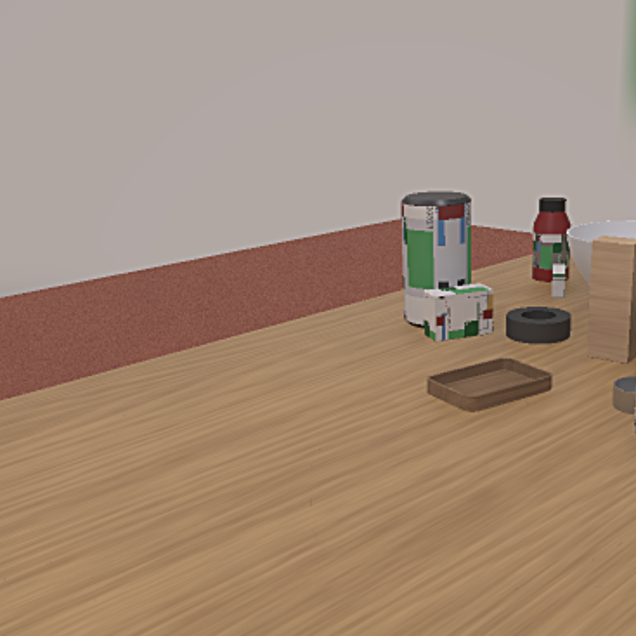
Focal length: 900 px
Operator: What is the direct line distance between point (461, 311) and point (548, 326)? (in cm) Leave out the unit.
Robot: 8.0
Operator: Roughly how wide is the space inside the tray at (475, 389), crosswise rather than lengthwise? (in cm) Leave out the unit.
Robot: 5.5
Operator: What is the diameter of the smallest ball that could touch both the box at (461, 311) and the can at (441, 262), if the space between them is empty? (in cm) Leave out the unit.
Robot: 0.5
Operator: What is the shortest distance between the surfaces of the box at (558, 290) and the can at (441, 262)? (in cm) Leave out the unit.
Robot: 11.4
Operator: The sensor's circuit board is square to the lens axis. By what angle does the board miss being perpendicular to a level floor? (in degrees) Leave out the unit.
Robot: 15
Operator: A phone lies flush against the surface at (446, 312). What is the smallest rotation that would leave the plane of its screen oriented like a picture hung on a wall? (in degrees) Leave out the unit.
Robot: 0
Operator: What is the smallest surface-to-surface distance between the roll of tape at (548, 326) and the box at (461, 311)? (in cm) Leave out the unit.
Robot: 1.2
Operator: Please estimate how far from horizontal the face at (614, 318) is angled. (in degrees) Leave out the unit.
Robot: 90
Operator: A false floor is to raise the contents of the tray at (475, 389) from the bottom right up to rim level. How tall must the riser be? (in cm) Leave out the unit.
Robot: 1.0
